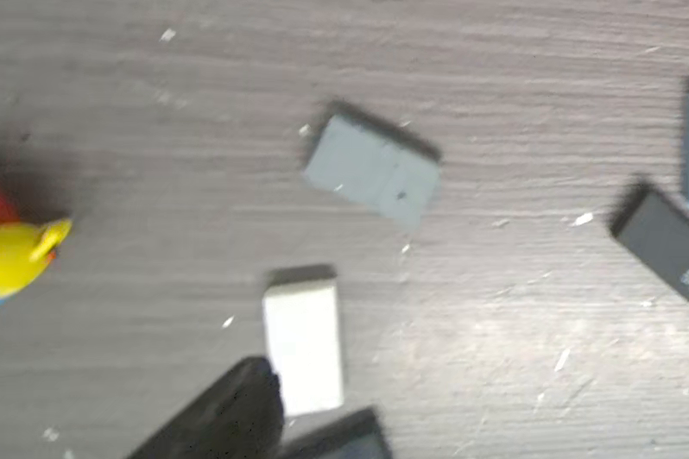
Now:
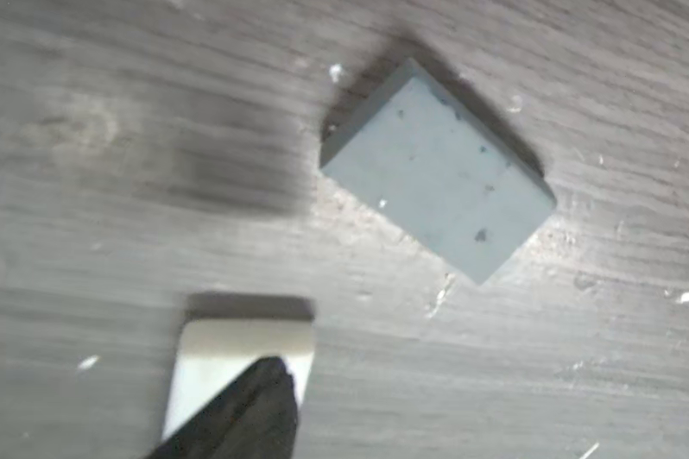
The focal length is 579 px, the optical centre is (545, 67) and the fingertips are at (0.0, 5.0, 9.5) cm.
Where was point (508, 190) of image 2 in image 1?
[407, 164]
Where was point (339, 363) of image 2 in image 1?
[360, 305]
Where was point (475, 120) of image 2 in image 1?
[377, 130]
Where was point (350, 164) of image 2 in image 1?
[315, 170]
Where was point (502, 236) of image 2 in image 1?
[415, 195]
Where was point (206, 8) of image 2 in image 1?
[238, 116]
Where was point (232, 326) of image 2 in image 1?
[292, 288]
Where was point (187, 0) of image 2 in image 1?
[229, 116]
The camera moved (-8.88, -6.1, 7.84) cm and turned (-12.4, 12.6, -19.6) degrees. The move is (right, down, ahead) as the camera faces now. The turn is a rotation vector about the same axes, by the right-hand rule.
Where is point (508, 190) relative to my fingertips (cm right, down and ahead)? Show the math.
Same point in image 1: (407, 164)
Lens distortion: small
With the camera's turn undone = (407, 164) rotated by (12.4, -12.6, 19.6) degrees = (260, -36)
Parallax in x = 260 − 508 = -248 px
Pixels from centre = 260 − 545 = -285 px
Depth = (focal length × move right − pixels from centre × move ahead) ÷ parallax = (579 × (-8.88) − (-285) × 7.84) ÷ (-248) = (-5141.52 − (-2234.4)) ÷ (-248) = -2907.12 ÷ (-248) = 11.7 cm
Right of the camera ≈ -0.7 cm
Down from the camera ≈ 2.3 cm
From the fingertips = (right, down, depth) − fingertips = (-0.7, 2.3, 11.7) − (0.0, 5.0, 9.5) = (-0.7, -2.7, 2.2) cm
Is that point where the fingertips would close? no
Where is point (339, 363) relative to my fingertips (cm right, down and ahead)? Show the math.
Same point in image 1: (360, 305)
Lens distortion: small
With the camera's turn undone = (360, 305) rotated by (12.4, -12.6, 19.6) degrees = (168, 88)
Parallax in y = 88 − 363 = -275 px
Pixels from centre = 88 − 67 = 21 px
Depth = (focal length × move down − pixels from centre × move ahead) ÷ parallax = (579 × (-6.1) − 21 × 7.84) ÷ (-275) = (-3531.9 − 164.64) ÷ (-275) = -3696.54 ÷ (-275) = 13.4 cm
Right of the camera ≈ -4.8 cm
Down from the camera ≈ 6.5 cm
From the fingertips = (right, down, depth) − fingertips = (-4.8, 6.5, 13.4) − (0.0, 5.0, 9.5) = (-4.8, 1.5, 3.9) cm
Is that point where the fingertips would close? no
